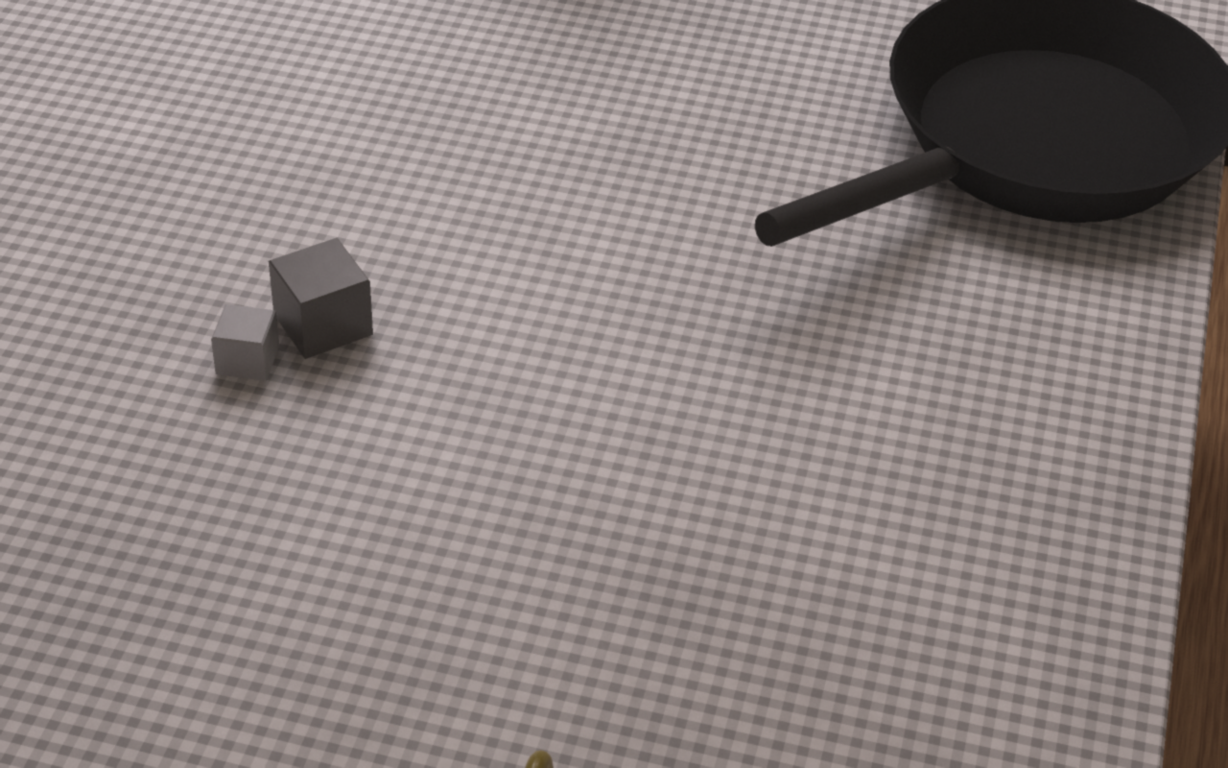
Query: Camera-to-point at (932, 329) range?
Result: 141 centimetres
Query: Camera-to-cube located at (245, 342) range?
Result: 134 centimetres
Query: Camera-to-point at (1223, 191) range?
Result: 263 centimetres
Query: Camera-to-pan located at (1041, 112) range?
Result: 157 centimetres
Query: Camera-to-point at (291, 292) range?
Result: 135 centimetres
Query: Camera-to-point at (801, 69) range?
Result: 161 centimetres
